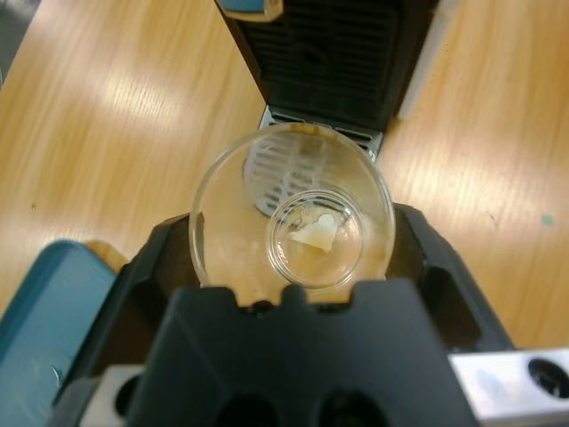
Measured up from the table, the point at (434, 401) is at 15.0 cm.
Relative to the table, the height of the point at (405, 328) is 14.1 cm.
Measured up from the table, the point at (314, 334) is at 14.4 cm.
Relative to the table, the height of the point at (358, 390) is 15.0 cm.
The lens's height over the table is 19.6 cm.
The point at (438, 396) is 14.9 cm above the table.
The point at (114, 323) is 13.6 cm above the table.
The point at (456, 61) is 0.0 cm above the table.
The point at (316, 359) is 14.8 cm above the table.
